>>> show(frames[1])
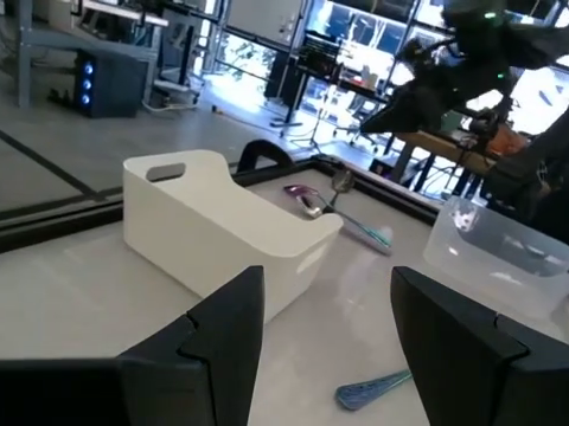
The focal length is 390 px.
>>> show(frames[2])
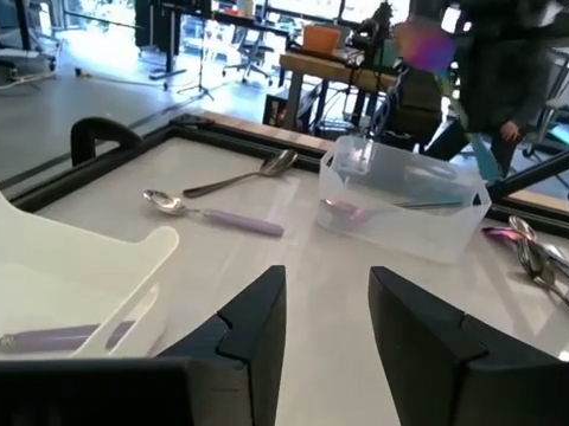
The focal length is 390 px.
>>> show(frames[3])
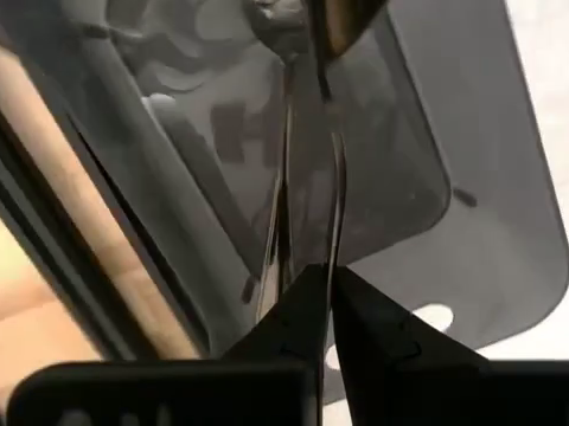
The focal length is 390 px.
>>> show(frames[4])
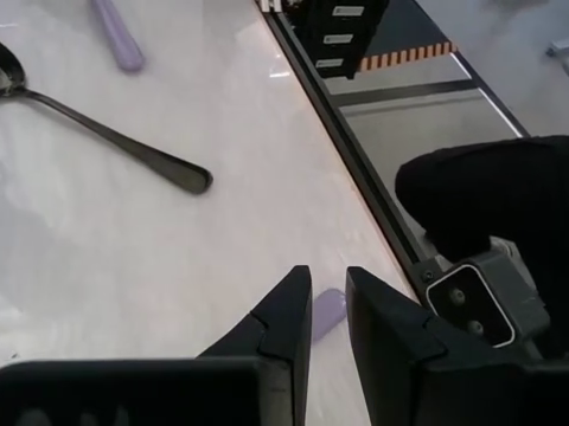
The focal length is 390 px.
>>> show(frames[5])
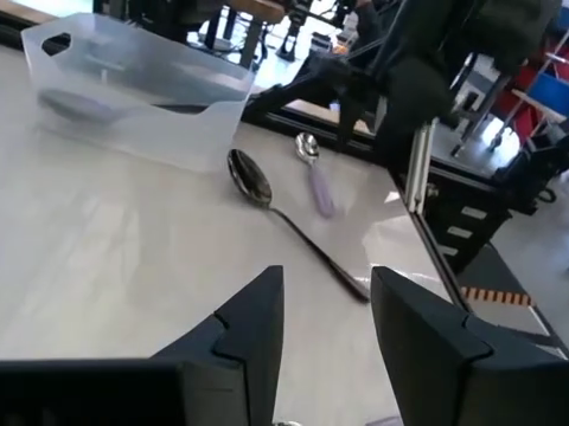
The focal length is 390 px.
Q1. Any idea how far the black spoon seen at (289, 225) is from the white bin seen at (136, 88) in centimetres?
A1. 29

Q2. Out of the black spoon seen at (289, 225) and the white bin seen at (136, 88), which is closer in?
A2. black spoon

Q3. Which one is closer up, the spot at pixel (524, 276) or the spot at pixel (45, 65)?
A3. spot at pixel (45, 65)

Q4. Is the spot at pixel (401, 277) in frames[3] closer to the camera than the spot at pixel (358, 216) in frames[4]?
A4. Yes

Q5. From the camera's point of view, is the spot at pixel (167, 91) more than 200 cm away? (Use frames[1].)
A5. Yes

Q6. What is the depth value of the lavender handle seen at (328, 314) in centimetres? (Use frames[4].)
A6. 21

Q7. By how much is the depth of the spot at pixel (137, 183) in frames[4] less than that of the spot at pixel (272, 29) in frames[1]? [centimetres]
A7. 365

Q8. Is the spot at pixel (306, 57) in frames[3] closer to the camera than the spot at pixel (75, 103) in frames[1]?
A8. Yes

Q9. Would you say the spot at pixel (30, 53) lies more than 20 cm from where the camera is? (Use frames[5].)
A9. Yes

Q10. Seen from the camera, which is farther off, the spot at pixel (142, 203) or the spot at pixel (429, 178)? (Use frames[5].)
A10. spot at pixel (429, 178)

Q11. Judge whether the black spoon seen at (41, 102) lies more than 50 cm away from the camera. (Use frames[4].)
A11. No

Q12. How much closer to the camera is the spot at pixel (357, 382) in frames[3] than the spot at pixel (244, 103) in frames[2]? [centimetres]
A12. 350

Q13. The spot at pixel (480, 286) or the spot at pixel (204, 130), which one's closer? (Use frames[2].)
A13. spot at pixel (480, 286)

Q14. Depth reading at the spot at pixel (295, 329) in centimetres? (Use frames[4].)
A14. 7

